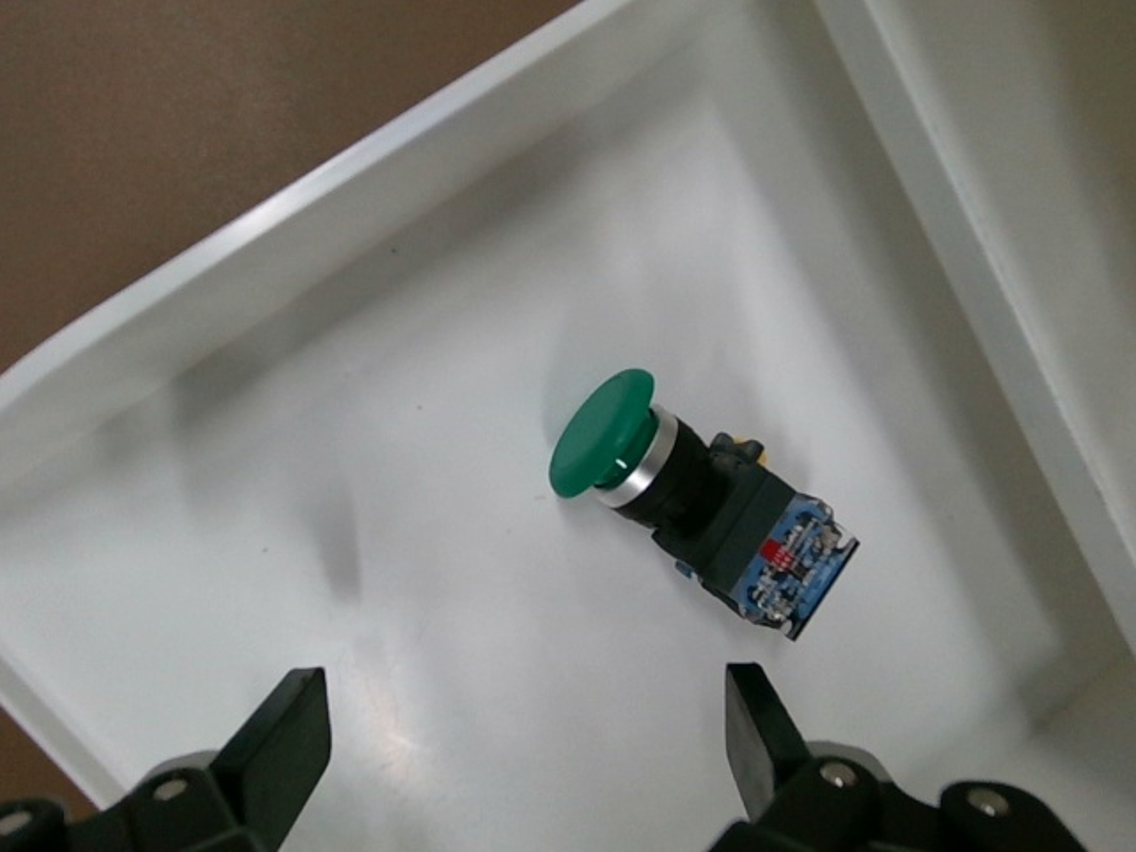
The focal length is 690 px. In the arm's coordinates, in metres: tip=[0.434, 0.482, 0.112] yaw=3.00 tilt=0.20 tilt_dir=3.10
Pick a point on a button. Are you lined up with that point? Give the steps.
Button: at (693, 499)
Where the gripper would land: (510, 628)
Offset right in the image ≈ 0.045 m
Offset up in the image ≈ 0.040 m
Image right, in the arm's axes = (cos(yaw), sin(yaw)) = (cos(3.00), sin(3.00)) = (-0.990, 0.141)
Image up, in the arm's axes = (-sin(yaw), cos(yaw)) = (-0.141, -0.990)
Move = offset right × image right + offset up × image up = 0.045 × (-0.990, 0.141) + 0.040 × (-0.141, -0.990) = (-0.050, -0.033) m
Target = tip + move = (0.434, 0.482) + (-0.050, -0.033) = (0.384, 0.449) m
Distance to move = √((-0.050)² + (-0.033)²) = 0.060 m
Lined up (within 0.02 m)? 0.060 ≥ 0.02, so no
